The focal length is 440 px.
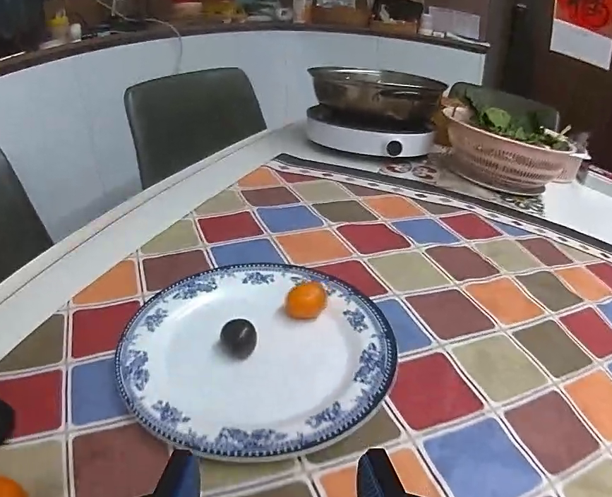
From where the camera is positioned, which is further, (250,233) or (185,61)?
(185,61)

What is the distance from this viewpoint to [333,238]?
0.50m

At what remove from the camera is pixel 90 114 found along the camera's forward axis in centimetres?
102.5

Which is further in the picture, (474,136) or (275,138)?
(275,138)

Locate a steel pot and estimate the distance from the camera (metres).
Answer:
(380,99), 0.700 metres

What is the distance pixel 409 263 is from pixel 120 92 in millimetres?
1002

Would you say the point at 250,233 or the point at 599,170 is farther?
the point at 599,170

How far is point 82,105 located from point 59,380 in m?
0.93

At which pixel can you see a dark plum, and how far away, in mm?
(238,338), 313 mm

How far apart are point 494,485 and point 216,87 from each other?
96.5 cm

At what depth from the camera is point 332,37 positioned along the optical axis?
5.950 feet

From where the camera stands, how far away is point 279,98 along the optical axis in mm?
1905

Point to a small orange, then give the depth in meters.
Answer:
[304,298], 0.359 meters

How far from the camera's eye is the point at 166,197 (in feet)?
1.99

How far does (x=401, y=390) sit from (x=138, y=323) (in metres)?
0.22

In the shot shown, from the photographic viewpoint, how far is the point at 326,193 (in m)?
0.62

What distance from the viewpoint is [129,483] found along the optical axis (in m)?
0.22

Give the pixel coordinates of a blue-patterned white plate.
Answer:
(308,394)

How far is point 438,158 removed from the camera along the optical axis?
832 mm

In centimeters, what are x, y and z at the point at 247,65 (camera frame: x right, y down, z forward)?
(-21.7, -74.3, 162.8)

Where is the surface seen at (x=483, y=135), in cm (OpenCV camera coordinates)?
(27.2, -18.6, 62.5)
